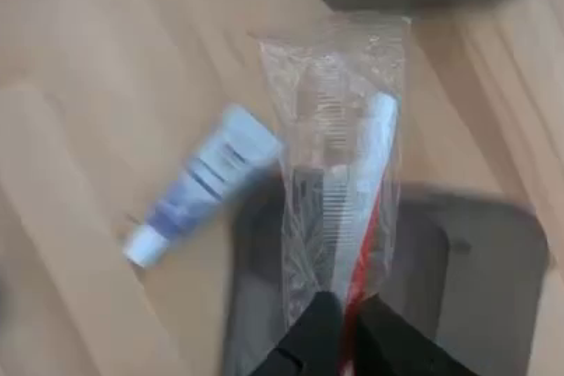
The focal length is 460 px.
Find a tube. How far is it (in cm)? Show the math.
Pixel: (238, 151)
Endpoints: (128, 258), (262, 124)
Apparent size = √((262 - 128)² + (258 - 124)²) = 190 px
Physical size ≈ 10.2 cm
Distance from the camera = focal length · physical size / apparent size = 460 · 10.2 / 190 = 24.7 cm
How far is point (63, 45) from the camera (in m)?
0.244
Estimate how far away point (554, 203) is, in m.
0.282
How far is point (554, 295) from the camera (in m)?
0.286
